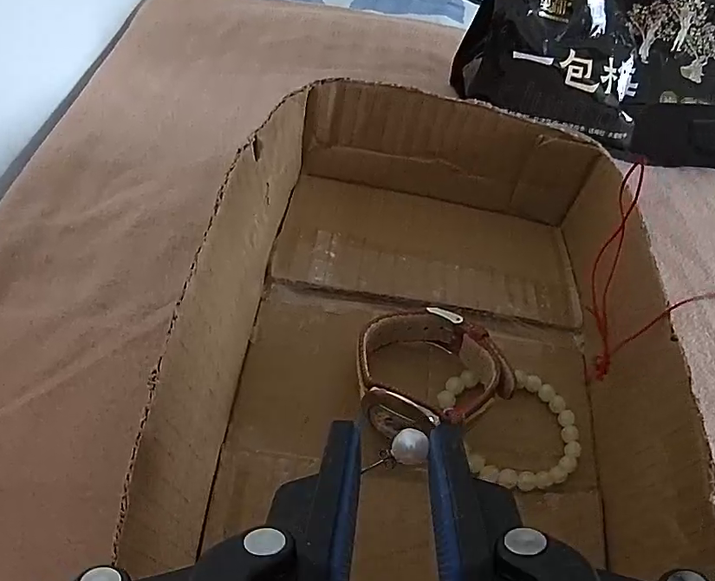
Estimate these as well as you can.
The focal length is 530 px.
If I drew a straight line from the brown strap at column 432, row 354 to the cardboard box at column 250, row 241, how long would it be? (in centimeters) No need to be exact.
Answer:
9cm.
If I drew a straight line from pixel column 394, row 523 to pixel column 49, row 264, how long would it be? (in centimeters) No need to be exact.
Answer:
20cm.
If I drew a straight line from pixel column 406, row 53 to pixel column 88, row 390, how long would it be? (in centimeters) No need to be exact.
Answer:
35cm.
If I drew a straight line from pixel column 416, row 358 to pixel column 32, row 31, how long would it be? (in centimeters) No need to be exact.
Answer:
31cm.
camera to the brown strap at column 432, row 354 distance pls
(in centimeters) No need to be exact.
Answer:
23cm.
